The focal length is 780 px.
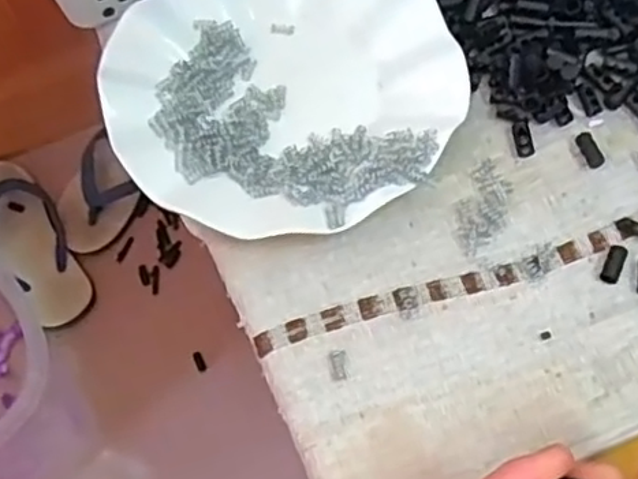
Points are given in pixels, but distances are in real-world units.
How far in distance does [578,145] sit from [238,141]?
17.7cm

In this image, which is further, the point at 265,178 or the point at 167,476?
the point at 167,476

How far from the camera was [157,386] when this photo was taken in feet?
2.993

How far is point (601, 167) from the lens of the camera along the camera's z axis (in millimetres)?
401

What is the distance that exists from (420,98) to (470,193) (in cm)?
5.8

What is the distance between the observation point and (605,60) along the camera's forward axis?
0.424m

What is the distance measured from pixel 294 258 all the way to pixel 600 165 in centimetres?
16.5

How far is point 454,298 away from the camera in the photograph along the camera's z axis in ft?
1.239

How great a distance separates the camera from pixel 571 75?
1.353 ft

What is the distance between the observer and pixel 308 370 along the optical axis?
0.365 m

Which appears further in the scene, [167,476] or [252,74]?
[167,476]

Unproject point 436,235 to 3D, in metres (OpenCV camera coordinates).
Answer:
(0.059, -0.002, 0.391)

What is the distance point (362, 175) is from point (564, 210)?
0.347 feet

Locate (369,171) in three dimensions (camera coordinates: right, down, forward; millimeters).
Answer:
(25, -33, 380)

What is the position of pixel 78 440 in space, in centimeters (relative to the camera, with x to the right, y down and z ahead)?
(-25.9, 21.7, 85.8)

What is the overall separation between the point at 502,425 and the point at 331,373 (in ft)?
0.264

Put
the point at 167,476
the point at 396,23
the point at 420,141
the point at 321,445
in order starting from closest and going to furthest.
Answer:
the point at 321,445
the point at 420,141
the point at 396,23
the point at 167,476

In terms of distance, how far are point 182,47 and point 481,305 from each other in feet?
0.706

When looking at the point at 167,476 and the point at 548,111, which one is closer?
the point at 548,111

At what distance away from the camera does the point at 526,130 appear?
40.7 centimetres

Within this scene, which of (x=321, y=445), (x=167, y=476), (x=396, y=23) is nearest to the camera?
(x=321, y=445)

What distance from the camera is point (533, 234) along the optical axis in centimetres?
38.9

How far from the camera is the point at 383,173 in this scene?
14.87 inches
